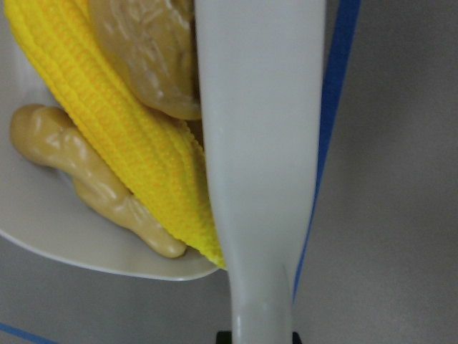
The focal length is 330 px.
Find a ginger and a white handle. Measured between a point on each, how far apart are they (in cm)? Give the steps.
Ginger: at (44, 132), depth ~ 18.6 cm
White handle: at (260, 46), depth ~ 9.3 cm
Gap in the image plane ~ 11.4 cm
Depth gap = 18.6 - 9.3 = 9.3 cm
Total distance = sqrt(gap in the image plane**2 + depth gap**2) = sqrt(11.4**2 + 9.3**2) = 14.7 cm
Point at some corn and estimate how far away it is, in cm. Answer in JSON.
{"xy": [148, 147], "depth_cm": 15.3}
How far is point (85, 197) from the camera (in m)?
0.196
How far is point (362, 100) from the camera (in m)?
0.166
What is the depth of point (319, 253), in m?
0.200
